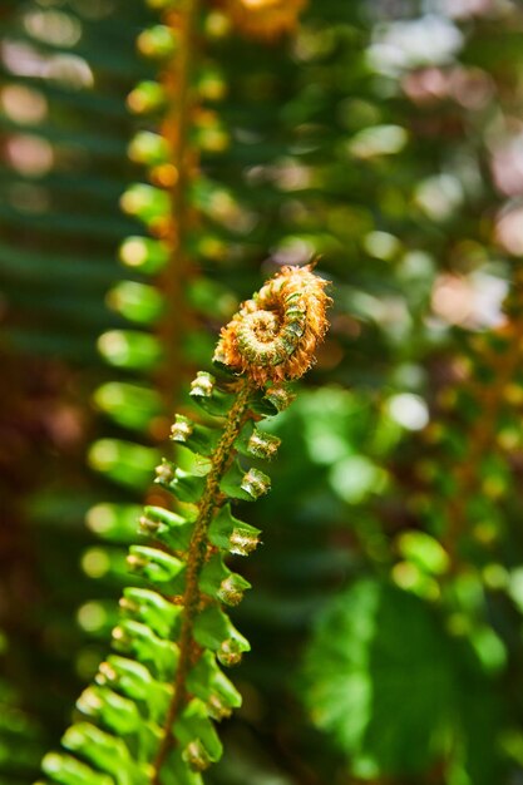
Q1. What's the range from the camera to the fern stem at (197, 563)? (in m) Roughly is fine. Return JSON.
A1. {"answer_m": 0.30}

